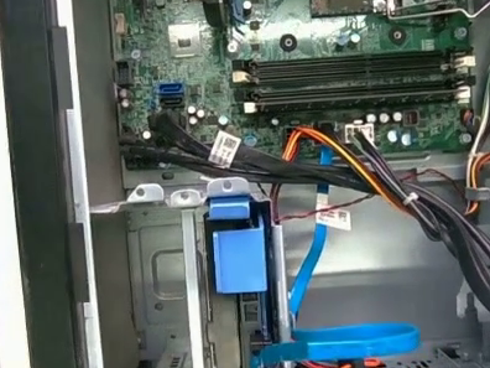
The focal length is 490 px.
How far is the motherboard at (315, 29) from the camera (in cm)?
33.6
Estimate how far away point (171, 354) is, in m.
0.35
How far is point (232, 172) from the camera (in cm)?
28.5
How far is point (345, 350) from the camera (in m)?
0.20
